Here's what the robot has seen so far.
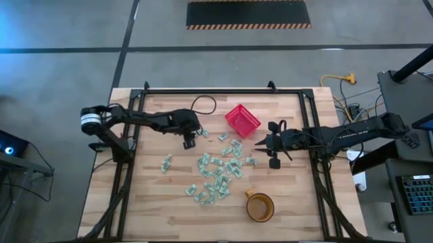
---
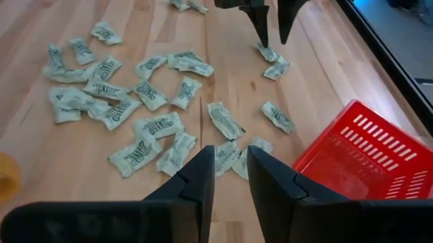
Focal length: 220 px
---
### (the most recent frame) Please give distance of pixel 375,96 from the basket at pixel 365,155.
Straight line: 0.140 metres.

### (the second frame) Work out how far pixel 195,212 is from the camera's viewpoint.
That's 0.055 metres.

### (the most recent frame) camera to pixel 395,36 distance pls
Close to 2.230 metres.

